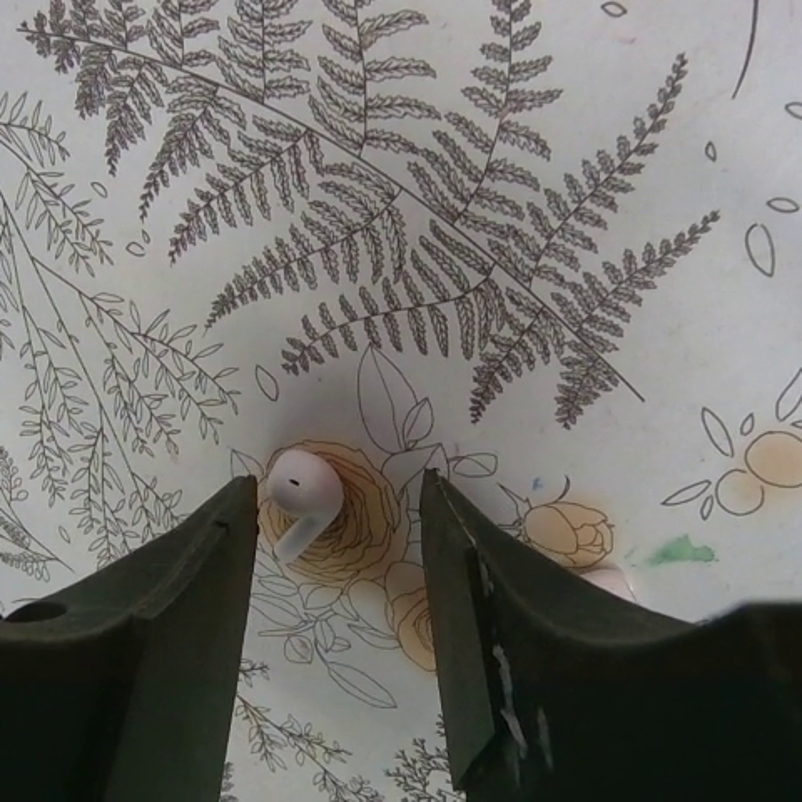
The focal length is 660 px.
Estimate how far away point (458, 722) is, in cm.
10.1
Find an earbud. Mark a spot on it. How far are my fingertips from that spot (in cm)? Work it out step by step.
Where the fingertips would meet: pixel (338, 493), depth ≈ 14.9 cm
Earbud: pixel (304, 485), depth ≈ 15.0 cm
Ahead = object depth - fingertip depth = 15.0 - 14.9 = 0.1 cm
Right of the fingertips ≈ -0.8 cm
Down from the fingertips ≈ -0.2 cm
Straight-line distance = sqrt(ahead^2 + right^2 + down^2) = sqrt(0.1^2 + (-0.8)^2 + (-0.2)^2) = 0.8 cm
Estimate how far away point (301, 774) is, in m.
0.19
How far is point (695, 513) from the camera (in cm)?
13.6
